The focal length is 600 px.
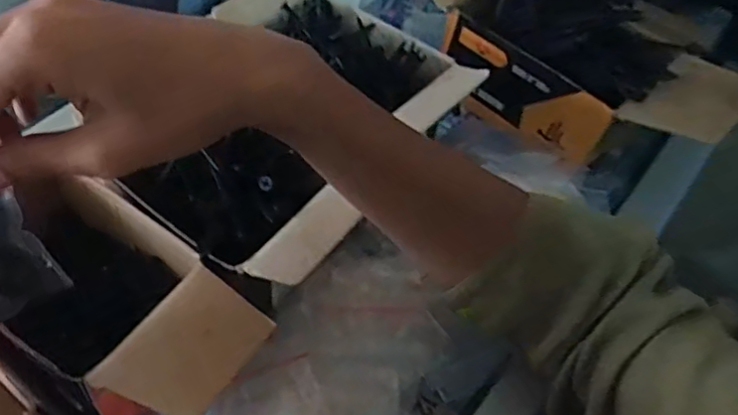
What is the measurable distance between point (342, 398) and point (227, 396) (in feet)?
0.195

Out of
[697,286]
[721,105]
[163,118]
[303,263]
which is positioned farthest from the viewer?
[697,286]

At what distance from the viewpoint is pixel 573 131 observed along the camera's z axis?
0.432 metres

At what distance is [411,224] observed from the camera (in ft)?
0.867

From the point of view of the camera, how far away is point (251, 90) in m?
0.202

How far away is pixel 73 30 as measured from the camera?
0.174 meters

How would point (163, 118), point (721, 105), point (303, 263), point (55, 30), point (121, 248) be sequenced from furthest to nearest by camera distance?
point (721, 105) → point (121, 248) → point (303, 263) → point (163, 118) → point (55, 30)

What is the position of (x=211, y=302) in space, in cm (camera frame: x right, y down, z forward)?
(-7.4, 4.4, 27.3)

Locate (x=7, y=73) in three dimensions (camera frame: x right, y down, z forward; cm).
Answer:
(-11.5, -4.2, 17.6)

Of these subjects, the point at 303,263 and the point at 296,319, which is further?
the point at 296,319

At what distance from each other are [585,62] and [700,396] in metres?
0.234

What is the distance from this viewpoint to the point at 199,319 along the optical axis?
26.6 centimetres

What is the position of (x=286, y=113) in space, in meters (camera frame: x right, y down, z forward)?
(-0.030, -0.033, 0.210)

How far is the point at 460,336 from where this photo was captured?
35.9cm

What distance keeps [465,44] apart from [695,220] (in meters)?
0.859

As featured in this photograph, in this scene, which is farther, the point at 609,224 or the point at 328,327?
the point at 328,327

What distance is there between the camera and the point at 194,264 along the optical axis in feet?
0.946

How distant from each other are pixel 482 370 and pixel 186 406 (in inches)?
7.09

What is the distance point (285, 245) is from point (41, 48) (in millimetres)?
148

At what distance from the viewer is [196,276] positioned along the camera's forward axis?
0.281 meters

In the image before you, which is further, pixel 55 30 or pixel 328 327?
pixel 328 327

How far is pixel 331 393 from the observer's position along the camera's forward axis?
31.8cm

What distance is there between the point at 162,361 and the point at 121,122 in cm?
11.2
